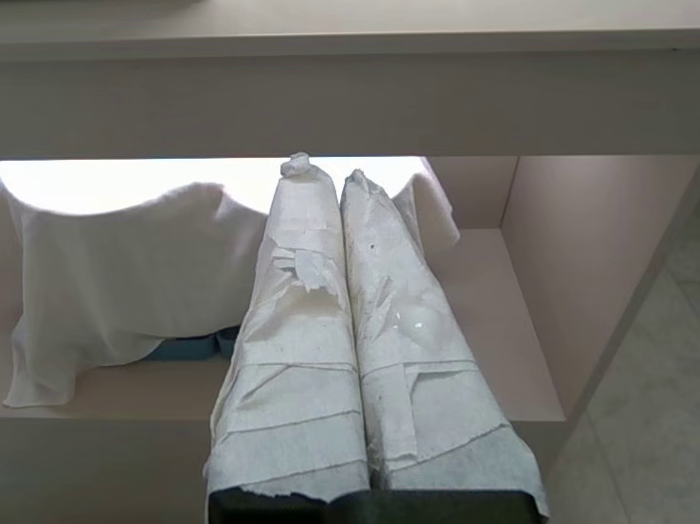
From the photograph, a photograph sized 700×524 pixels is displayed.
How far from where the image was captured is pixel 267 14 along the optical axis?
1.361 feet

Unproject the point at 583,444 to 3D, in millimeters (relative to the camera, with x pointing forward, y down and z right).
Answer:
(1208, 339, 431)

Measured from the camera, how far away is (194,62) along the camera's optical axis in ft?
1.330

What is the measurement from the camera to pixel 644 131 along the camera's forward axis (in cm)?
48.2

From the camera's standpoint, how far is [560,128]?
1.547 ft

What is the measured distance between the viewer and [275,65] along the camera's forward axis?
1.350 ft

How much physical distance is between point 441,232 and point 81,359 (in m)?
0.486

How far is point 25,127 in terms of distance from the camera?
1.425 ft

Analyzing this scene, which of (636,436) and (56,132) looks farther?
(636,436)

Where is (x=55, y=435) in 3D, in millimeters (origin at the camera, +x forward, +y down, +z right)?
(760, 225, -382)

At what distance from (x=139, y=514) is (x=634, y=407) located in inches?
37.34

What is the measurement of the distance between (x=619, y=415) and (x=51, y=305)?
1067mm

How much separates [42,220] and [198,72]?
34.6 cm

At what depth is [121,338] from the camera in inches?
29.25

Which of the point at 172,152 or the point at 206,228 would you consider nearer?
the point at 172,152

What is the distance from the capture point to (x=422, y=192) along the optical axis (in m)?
0.723

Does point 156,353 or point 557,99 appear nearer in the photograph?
point 557,99

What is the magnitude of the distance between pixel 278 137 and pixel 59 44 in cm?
16.6

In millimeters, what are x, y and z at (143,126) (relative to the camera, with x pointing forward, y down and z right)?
(442, -103, -157)

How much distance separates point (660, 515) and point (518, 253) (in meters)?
0.575

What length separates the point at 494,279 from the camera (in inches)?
36.89

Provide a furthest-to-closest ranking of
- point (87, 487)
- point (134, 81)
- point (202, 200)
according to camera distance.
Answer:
1. point (87, 487)
2. point (202, 200)
3. point (134, 81)

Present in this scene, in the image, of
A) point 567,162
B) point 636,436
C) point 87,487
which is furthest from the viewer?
point 636,436
